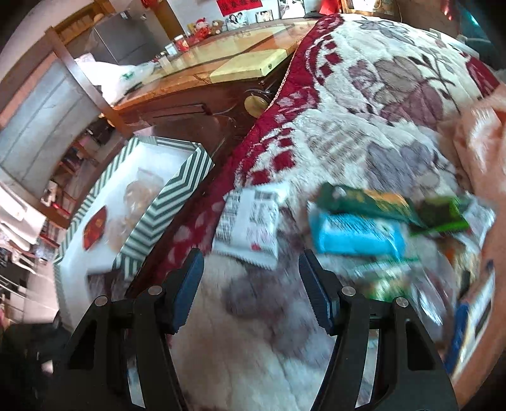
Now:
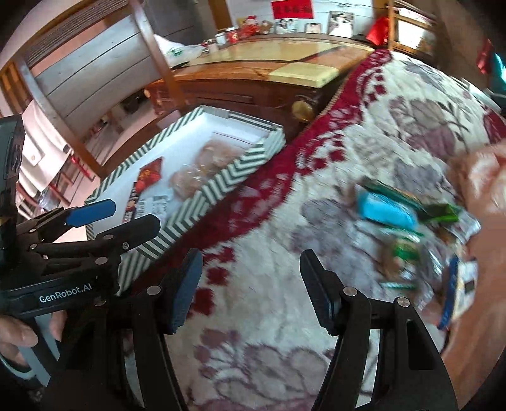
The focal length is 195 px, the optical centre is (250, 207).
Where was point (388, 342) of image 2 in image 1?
on the gripper
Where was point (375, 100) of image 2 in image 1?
[331, 72]
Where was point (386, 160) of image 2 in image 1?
[353, 150]
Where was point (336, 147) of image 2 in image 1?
[284, 148]
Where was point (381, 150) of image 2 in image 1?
[345, 136]
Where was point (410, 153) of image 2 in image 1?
[387, 129]
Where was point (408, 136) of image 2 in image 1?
[381, 106]
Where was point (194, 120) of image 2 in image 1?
[131, 154]
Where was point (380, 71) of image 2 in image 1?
[331, 37]
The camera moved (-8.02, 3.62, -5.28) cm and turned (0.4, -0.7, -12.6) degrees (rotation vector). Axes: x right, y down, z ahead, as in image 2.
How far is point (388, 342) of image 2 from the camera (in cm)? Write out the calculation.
In image 1: it moves with the camera, so can't triangulate
Estimated depth ≈ 4.8 cm
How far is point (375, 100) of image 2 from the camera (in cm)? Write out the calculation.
In image 1: (331, 72)
Lens distortion: too large to triangulate
Estimated depth ≈ 30.5 cm
